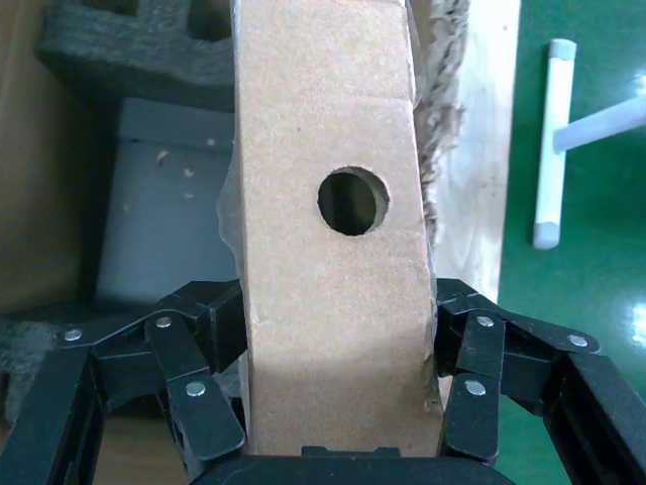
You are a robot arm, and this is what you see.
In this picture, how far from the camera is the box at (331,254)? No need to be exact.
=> It's roughly 12 centimeters from the lens.
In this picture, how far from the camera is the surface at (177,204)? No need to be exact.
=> It's roughly 47 centimeters from the lens.
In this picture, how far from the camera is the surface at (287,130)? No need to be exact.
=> It's roughly 12 centimeters from the lens.
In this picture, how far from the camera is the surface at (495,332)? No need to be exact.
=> It's roughly 11 centimeters from the lens.
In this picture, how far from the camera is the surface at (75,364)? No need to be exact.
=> It's roughly 9 centimeters from the lens.
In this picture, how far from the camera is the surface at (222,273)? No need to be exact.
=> It's roughly 48 centimeters from the lens.
